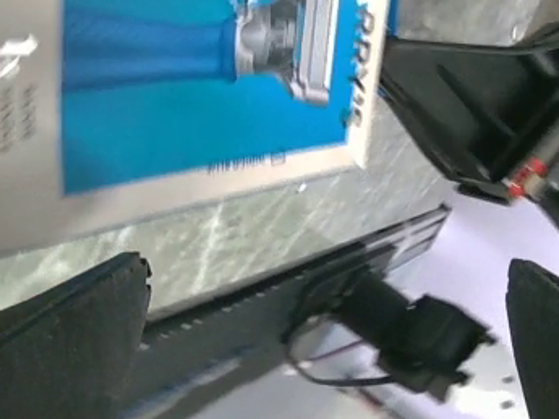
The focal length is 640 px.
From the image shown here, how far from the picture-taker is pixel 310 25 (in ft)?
0.731

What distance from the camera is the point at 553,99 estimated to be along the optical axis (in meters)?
0.275

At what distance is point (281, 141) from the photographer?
22.6cm

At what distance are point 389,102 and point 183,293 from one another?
0.180m

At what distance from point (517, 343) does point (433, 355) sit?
44.6cm

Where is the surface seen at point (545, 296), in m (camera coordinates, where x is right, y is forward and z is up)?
(0.050, 0.115, -0.017)

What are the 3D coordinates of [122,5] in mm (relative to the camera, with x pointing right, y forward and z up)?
(-39, 161, 51)

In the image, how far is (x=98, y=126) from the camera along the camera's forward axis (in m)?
0.166

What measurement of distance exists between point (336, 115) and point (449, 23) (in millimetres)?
273

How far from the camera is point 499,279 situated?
0.852m

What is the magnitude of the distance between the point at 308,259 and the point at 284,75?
13.88 inches

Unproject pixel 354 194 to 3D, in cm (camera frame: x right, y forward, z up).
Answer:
(6.3, 52.9, 1.2)

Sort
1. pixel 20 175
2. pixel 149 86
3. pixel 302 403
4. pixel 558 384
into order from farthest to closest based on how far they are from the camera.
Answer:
1. pixel 302 403
2. pixel 149 86
3. pixel 20 175
4. pixel 558 384

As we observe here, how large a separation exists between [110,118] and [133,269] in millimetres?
45

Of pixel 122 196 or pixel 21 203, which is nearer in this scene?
pixel 21 203

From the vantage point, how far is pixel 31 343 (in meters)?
0.100

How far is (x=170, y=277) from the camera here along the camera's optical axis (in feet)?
1.200

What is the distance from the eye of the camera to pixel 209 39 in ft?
0.617

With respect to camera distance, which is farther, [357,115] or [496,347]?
[496,347]

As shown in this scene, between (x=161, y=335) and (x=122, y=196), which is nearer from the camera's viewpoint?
(x=122, y=196)

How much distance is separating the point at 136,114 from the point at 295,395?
25.08 inches

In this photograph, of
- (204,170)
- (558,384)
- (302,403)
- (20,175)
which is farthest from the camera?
(302,403)

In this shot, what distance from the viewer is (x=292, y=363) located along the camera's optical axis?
2.000 feet
